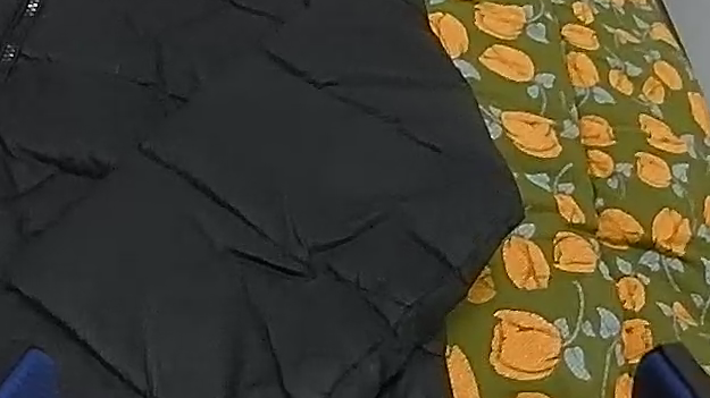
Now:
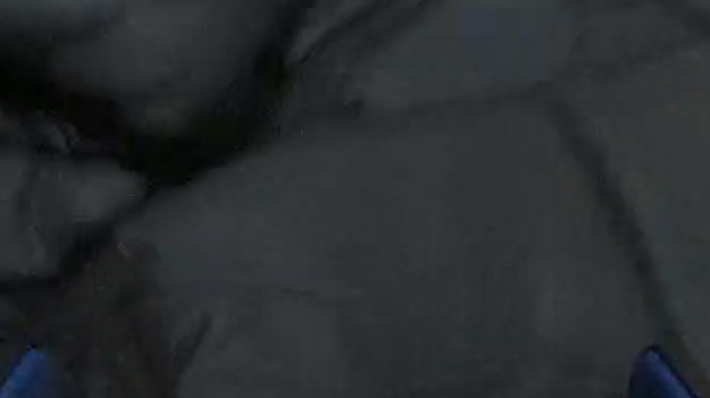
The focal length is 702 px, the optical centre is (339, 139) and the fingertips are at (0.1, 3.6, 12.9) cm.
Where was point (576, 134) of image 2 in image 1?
[25, 294]
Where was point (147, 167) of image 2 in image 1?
out of view
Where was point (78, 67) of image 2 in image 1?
out of view
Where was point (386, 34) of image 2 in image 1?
out of view
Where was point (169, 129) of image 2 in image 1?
out of view
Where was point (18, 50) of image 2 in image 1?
out of view
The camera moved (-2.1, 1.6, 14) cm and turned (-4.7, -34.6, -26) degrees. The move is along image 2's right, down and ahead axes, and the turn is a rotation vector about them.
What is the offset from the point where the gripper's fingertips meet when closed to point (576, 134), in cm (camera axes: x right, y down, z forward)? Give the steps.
In image 1: (25, 294)
Lens distortion: too large to triangulate
Depth ~ 14.4 cm
Right of the camera ~ 5.1 cm
Down from the camera ~ -0.1 cm
From the fingertips = (right, down, depth) - fingertips = (5.1, -0.1, 14.4) - (0.1, 3.6, 12.9) = (5.0, -3.7, 1.5) cm
Between the fingers? no
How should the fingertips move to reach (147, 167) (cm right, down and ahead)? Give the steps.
In image 1: out of view, so can't triangulate
Depth ~ 15.3 cm
Right of the camera = (x - centre x) * depth / focal length = (147 - 339) * 15.3 / 702 = -4.2 cm
Down from the camera = (y - centre y) * depth / focal length = (167 - 139) * 15.3 / 702 = 0.6 cm
From the fingertips = (right, down, depth) - fingertips = (-4.2, 0.6, 15.3) - (0.1, 3.6, 12.9) = (-4.3, -3.0, 2.4) cm
Between the fingers? no
